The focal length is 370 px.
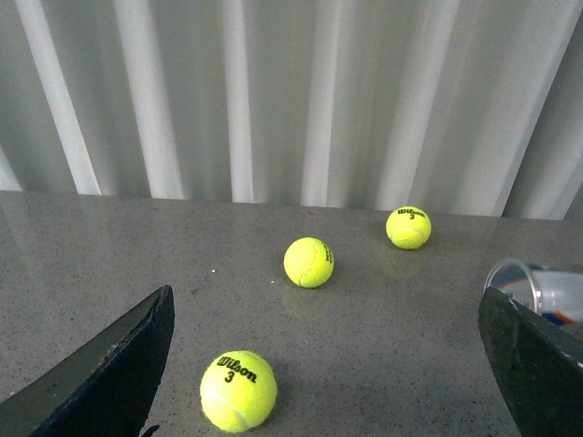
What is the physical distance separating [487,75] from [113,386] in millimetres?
682

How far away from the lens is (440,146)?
0.659 metres

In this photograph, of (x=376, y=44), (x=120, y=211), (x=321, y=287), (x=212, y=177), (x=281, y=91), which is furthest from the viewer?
(x=212, y=177)

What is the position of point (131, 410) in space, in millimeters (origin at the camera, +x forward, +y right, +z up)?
(78, -34, -41)

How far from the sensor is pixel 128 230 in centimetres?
61.3

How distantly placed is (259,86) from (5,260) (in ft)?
1.496

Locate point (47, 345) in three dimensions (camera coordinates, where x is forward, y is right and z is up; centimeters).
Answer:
(40.3, -26.9, -14.0)

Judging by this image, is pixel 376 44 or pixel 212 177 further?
pixel 212 177

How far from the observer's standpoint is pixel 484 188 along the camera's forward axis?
69.0 cm

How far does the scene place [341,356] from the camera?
1.366ft

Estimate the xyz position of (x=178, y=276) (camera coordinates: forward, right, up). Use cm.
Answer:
(51.7, -15.7, -8.1)

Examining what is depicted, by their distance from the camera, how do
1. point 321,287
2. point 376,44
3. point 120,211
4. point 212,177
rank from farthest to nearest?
1. point 212,177
2. point 120,211
3. point 376,44
4. point 321,287

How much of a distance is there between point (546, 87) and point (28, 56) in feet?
2.684

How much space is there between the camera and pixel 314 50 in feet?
1.874

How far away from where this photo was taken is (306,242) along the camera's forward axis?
1.624 feet

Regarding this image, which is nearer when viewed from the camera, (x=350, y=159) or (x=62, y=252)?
(x=62, y=252)

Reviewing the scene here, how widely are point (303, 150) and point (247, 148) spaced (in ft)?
0.329

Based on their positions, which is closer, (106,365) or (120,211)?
(106,365)

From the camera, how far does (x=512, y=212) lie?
29.10 inches

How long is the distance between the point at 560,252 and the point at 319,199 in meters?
0.424

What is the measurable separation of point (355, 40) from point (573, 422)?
57.3 cm

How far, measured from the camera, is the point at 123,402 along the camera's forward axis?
0.075 metres

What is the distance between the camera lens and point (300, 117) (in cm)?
63.7
